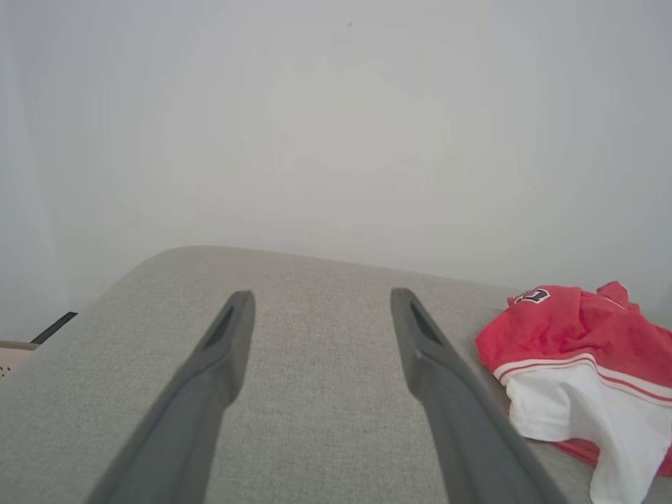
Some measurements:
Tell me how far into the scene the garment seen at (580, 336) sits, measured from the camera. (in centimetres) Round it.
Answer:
The depth is 30cm.
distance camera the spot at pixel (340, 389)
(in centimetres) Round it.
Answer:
About 29cm.
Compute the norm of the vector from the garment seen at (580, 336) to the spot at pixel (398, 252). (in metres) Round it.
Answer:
That's roughly 0.40m.
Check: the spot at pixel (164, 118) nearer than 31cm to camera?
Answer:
No
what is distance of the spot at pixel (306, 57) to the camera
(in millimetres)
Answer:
That's 523mm.
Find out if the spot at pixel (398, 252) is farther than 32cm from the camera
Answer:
Yes
